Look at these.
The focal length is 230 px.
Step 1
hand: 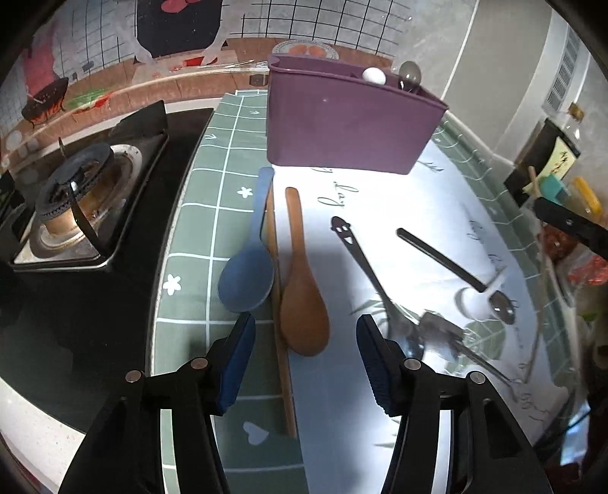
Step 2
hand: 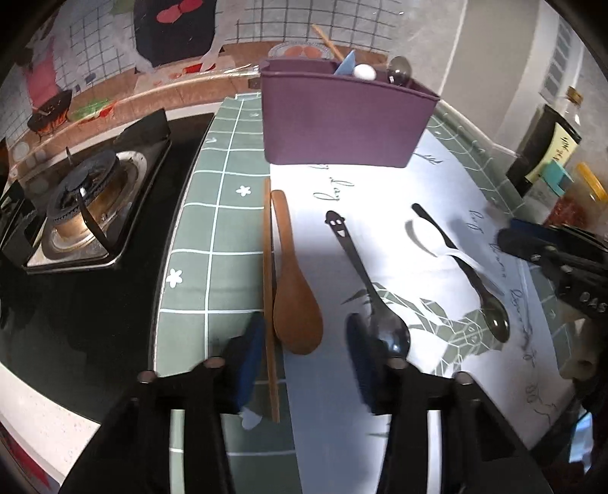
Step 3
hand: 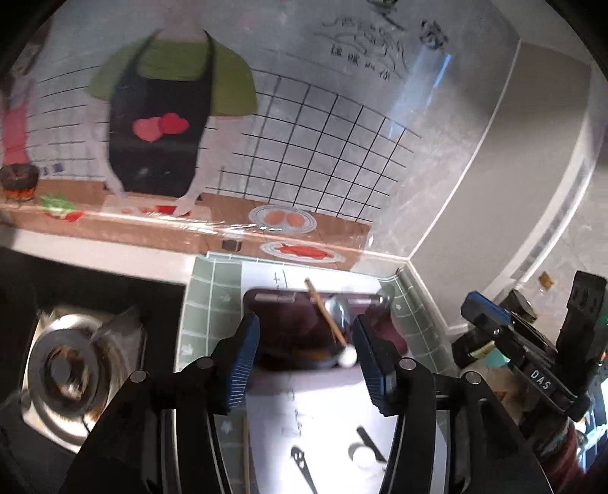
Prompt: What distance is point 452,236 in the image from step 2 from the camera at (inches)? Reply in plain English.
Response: Approximately 8.1 in.

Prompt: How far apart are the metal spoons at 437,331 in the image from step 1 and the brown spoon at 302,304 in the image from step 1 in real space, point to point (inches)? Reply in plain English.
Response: Best guess: 4.2 in.

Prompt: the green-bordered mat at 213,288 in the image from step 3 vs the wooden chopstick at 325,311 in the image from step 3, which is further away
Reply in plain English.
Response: That would be the green-bordered mat.

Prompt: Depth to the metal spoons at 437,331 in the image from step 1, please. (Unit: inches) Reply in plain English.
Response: I'd estimate 6.0 in.

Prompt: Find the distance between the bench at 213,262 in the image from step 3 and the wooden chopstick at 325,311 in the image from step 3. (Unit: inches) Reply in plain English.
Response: I'd say 9.1 in.

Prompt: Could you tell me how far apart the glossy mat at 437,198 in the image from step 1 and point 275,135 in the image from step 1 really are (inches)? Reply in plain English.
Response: It comes to 8.0 in.

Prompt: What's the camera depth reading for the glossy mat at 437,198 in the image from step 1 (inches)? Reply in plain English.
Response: Maybe 9.8 in.

